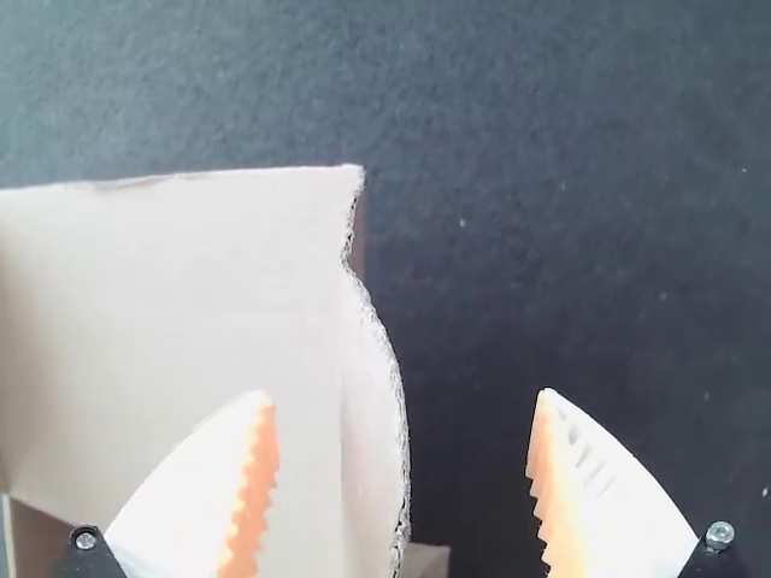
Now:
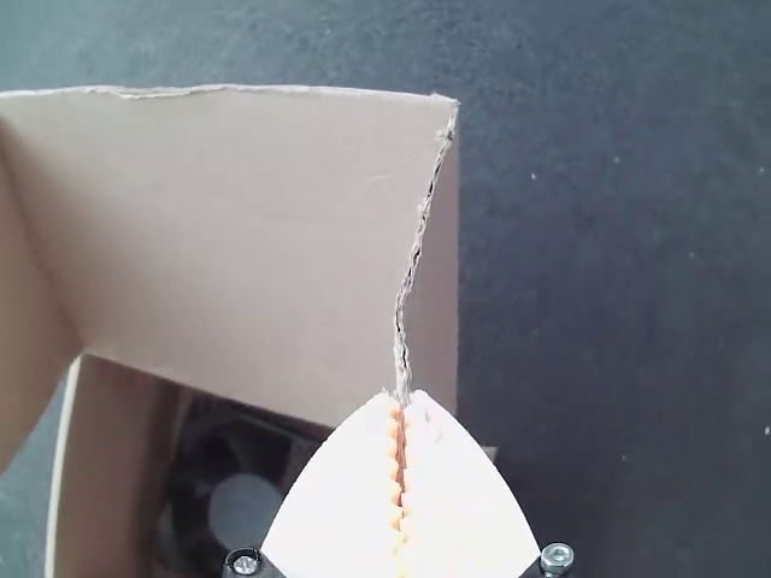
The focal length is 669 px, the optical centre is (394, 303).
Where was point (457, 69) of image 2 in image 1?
[363, 98]
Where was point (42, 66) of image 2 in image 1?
out of view
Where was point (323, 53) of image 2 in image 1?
[218, 102]
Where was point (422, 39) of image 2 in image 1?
[321, 67]
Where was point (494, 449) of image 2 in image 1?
[448, 550]
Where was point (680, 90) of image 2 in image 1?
[635, 81]
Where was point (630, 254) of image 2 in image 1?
[589, 304]
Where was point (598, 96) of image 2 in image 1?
[533, 106]
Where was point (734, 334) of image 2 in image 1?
[724, 384]
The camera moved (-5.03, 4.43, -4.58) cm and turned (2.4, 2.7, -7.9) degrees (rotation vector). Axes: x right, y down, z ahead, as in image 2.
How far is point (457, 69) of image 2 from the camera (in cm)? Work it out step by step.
Same point in image 1: (363, 98)
Lens distortion: too large to triangulate
Depth ≈ 34.4 cm
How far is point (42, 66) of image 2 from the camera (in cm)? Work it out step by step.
Same point in image 1: out of view, so can't triangulate
Depth ≈ 43.5 cm
